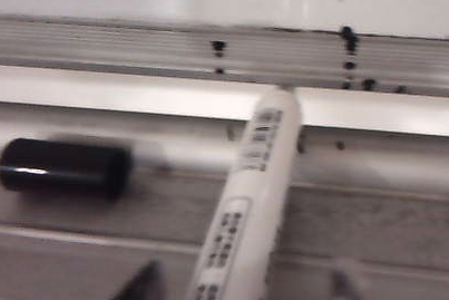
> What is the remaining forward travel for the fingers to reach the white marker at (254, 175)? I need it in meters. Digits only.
0.028
